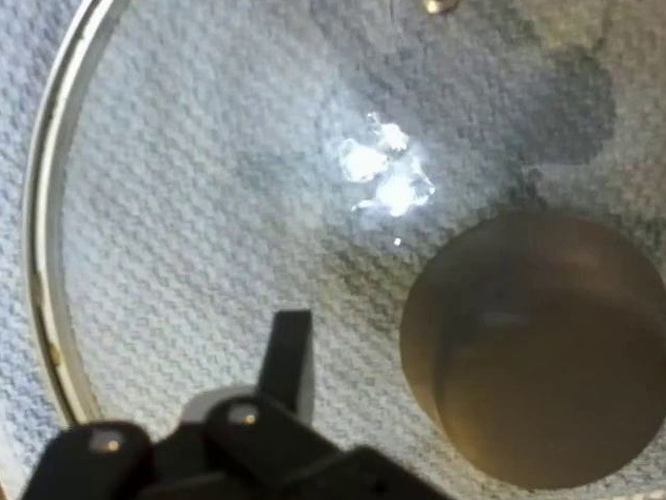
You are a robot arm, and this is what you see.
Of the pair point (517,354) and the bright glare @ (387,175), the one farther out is the bright glare @ (387,175).
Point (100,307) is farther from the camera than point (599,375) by 63 millimeters.
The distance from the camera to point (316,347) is 219 millimeters.
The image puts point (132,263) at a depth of 215 millimeters.
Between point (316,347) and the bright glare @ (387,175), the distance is 54 millimeters.
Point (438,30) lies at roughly 189 millimeters from the camera.
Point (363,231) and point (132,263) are 64 millimeters apart.
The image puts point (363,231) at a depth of 207 millimeters.
